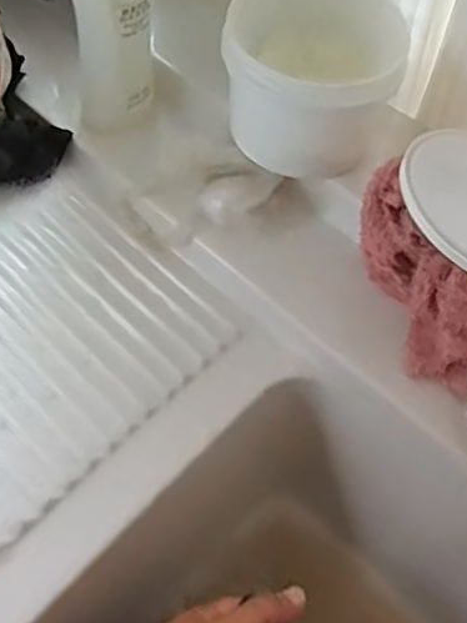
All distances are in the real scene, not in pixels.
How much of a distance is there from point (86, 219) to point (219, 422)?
0.613 feet

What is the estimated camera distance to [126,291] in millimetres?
565

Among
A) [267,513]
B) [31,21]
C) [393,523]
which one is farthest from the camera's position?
[31,21]

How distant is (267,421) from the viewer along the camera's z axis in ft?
1.787

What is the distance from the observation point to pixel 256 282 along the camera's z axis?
0.546m

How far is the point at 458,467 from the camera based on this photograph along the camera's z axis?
516 millimetres

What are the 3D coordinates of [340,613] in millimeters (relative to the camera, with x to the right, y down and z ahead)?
(73, 203, 557)

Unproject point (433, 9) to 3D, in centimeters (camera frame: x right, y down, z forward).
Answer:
(13.7, -20.6, 49.8)

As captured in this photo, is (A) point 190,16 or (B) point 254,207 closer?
(B) point 254,207

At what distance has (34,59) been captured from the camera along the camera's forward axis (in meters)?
0.693

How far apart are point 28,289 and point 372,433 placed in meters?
0.261

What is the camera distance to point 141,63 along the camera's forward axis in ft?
1.838

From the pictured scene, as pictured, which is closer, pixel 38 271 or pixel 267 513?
pixel 38 271

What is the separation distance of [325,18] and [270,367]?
0.839ft

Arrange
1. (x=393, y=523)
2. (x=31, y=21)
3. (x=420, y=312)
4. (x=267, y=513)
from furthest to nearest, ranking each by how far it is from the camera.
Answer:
(x=31, y=21)
(x=267, y=513)
(x=393, y=523)
(x=420, y=312)

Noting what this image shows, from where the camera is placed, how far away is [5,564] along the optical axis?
45.1 centimetres

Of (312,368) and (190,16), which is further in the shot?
(190,16)

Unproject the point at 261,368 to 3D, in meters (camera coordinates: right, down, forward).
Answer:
(0.019, 0.037, 0.530)

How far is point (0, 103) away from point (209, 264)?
0.207 m

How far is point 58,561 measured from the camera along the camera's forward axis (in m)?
0.458

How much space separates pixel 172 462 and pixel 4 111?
294 mm

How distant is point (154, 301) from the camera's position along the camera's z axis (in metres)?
0.563

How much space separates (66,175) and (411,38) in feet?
0.912
